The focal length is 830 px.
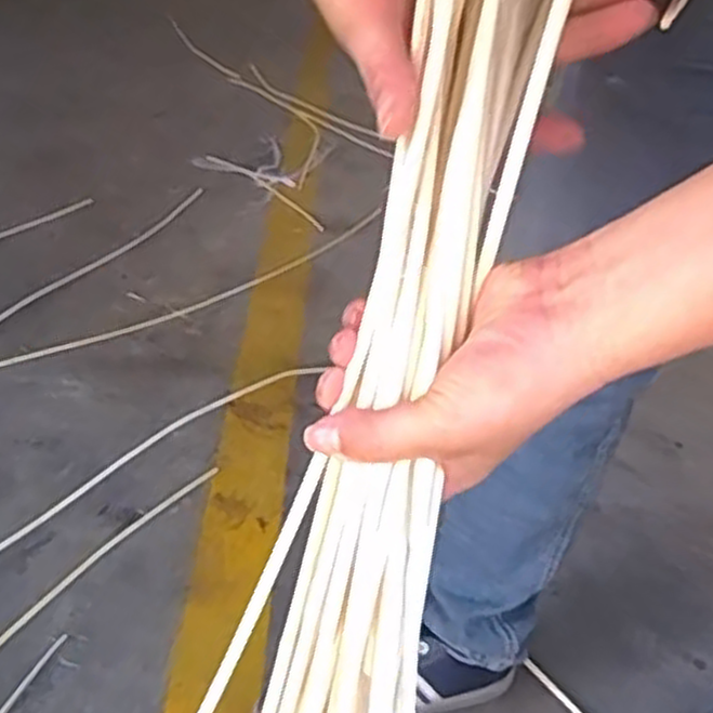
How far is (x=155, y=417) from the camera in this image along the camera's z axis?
1.212 meters

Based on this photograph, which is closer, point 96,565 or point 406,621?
point 406,621

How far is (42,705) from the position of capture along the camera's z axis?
77.9 cm

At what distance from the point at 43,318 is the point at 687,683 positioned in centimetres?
115.5

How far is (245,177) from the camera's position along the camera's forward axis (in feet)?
6.911

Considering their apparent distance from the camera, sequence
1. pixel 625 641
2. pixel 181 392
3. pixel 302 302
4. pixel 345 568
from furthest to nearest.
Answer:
pixel 302 302 → pixel 181 392 → pixel 625 641 → pixel 345 568

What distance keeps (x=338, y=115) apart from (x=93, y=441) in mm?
1761

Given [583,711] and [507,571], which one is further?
[583,711]

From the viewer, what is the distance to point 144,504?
106.1cm

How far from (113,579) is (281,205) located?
1210 millimetres

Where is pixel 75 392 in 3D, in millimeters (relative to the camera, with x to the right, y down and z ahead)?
(-447, 55, 1287)

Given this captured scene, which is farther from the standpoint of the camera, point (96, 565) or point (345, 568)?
point (96, 565)

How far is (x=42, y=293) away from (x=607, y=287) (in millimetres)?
1380

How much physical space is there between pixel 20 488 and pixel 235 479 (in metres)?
0.289

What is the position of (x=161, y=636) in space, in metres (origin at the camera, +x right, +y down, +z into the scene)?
(-0.216, 0.311, 0.882)

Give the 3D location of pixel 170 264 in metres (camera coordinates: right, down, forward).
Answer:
(-0.378, -0.185, 1.689)

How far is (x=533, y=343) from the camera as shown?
1.132 ft

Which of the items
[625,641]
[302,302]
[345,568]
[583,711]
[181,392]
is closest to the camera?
[345,568]

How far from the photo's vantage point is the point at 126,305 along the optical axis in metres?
1.528

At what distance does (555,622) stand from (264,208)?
50.64 inches

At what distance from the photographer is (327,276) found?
1.663 metres

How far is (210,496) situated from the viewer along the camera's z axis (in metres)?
1.084

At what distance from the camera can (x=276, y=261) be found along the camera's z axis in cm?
170.8
